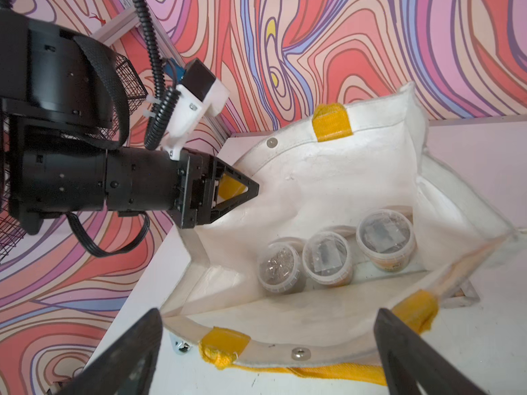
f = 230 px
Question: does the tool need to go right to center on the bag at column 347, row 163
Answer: yes

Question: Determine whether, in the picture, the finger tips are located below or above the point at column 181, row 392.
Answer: above

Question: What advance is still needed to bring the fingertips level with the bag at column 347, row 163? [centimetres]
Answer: 19.5 cm

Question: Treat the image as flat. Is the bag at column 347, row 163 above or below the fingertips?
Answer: above

